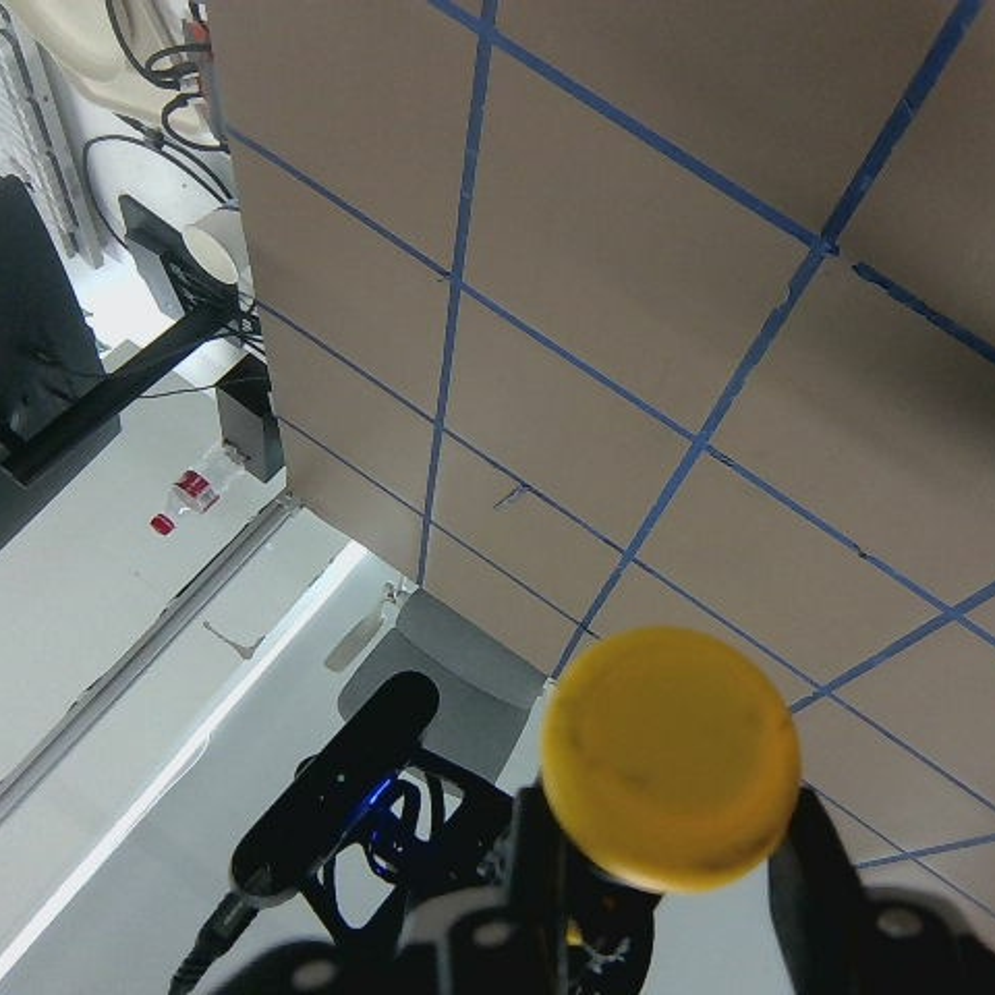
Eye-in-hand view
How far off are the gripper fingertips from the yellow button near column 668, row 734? approx. 26 mm
